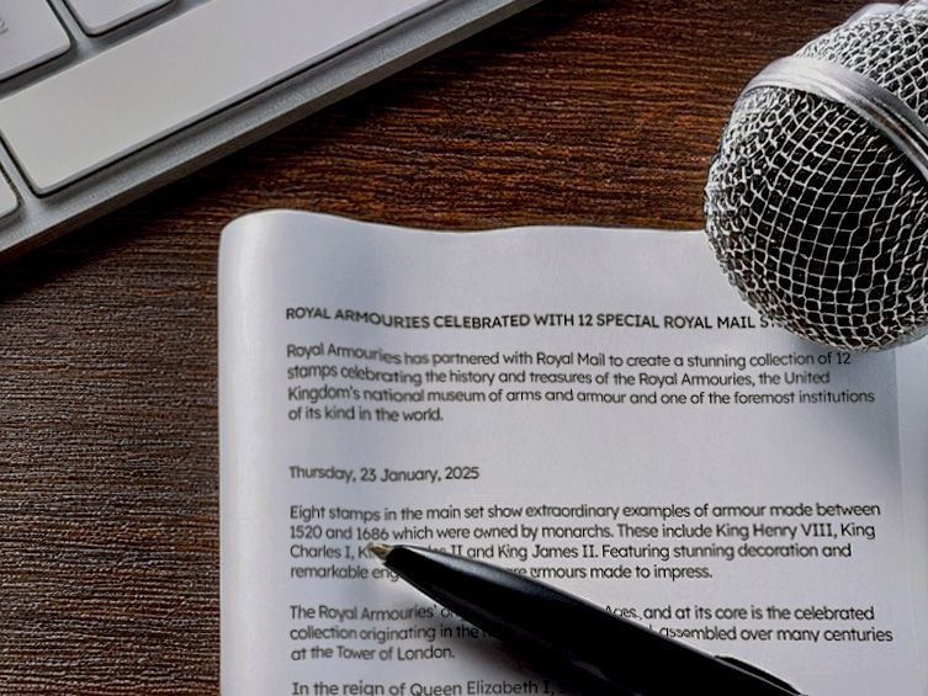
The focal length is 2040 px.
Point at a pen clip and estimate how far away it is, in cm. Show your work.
Pixel: (761, 674)
Edges: (716, 655), (801, 692)
Apparent span = √((801 - 716)² + (692 - 655)²) = 93 px
True span ≈ 1.7 cm
Depth = focal length × true span / apparent span = 2040 × 1.7 / 93 = 37.3 cm
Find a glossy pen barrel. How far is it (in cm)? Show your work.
Pixel: (573, 628)
Edges: (385, 558), (795, 691)
Apparent span = √((795 - 385)² + (691 - 558)²) = 431 px
True span ≈ 7.8 cm
Depth = focal length × true span / apparent span = 2040 × 7.8 / 431 = 36.9 cm
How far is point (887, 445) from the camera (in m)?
0.393
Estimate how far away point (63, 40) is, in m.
0.398
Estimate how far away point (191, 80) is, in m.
0.402
